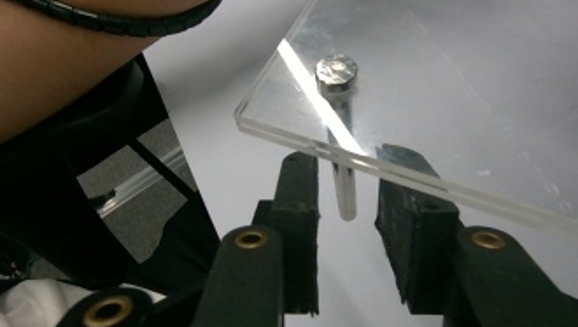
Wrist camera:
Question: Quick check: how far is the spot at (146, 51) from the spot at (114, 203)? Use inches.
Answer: 48.4

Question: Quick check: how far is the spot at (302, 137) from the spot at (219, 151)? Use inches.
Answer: 6.5

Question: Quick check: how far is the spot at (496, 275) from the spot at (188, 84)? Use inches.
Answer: 11.9

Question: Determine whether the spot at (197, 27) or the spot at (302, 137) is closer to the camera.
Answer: spot at (302, 137)

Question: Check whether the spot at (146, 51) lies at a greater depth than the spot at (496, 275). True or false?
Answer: True

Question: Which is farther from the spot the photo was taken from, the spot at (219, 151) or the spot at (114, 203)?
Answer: spot at (114, 203)

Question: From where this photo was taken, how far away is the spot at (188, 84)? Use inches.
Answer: 12.8

